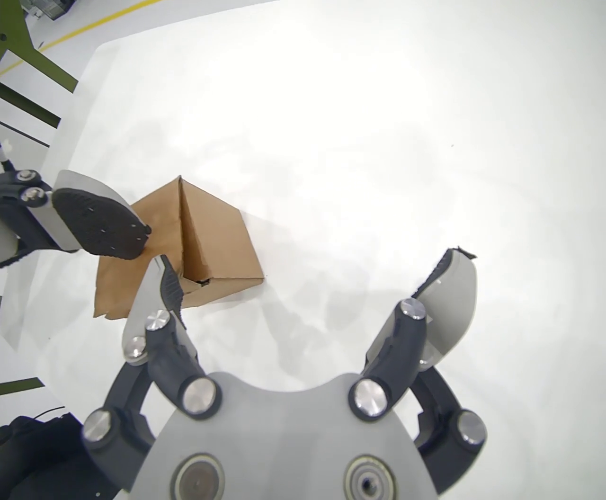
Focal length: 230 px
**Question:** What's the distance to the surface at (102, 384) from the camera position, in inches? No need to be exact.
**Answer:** 10

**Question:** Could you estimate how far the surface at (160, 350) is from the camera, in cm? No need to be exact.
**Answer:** 7

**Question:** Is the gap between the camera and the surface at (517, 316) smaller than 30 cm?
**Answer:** Yes

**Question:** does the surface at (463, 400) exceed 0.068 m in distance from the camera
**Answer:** Yes

